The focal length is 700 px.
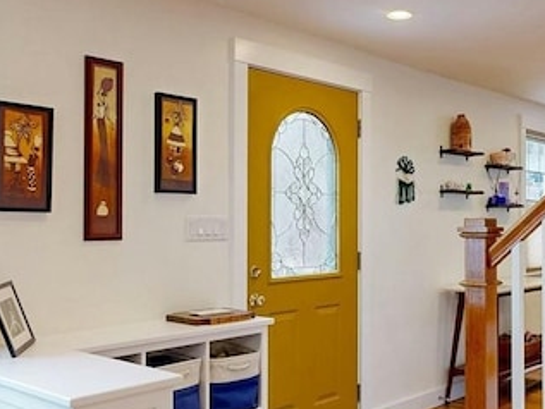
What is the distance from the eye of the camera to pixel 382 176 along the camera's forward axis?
14.2ft

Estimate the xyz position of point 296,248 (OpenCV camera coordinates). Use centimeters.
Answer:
(13, 24, 380)

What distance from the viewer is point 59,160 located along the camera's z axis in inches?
113

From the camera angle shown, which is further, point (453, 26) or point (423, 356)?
point (423, 356)

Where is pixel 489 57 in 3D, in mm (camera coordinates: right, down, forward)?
(1330, -903, 4230)

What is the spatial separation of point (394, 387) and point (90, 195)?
2.40 m

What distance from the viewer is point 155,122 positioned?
125 inches

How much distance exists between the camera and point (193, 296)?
130 inches

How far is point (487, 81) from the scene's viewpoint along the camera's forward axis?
4952mm

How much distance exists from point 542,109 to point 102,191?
4315 mm

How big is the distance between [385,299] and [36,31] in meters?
2.53

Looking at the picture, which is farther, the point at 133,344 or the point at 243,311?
the point at 243,311

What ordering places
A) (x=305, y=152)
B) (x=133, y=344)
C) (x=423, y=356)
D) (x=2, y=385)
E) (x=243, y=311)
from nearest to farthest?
(x=2, y=385) < (x=133, y=344) < (x=243, y=311) < (x=305, y=152) < (x=423, y=356)

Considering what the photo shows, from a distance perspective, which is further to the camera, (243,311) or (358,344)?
(358,344)

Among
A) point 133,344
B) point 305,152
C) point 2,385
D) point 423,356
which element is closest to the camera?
point 2,385

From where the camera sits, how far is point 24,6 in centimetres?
281

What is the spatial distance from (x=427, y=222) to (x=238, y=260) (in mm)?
1739

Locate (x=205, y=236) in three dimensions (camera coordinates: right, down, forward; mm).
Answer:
(-309, 152, 3364)

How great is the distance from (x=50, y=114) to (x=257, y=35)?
3.89 ft

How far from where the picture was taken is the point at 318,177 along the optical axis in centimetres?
393

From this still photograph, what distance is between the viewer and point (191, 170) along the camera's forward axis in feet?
10.8

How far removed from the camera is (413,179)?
4564mm

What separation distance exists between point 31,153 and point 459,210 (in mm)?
3210
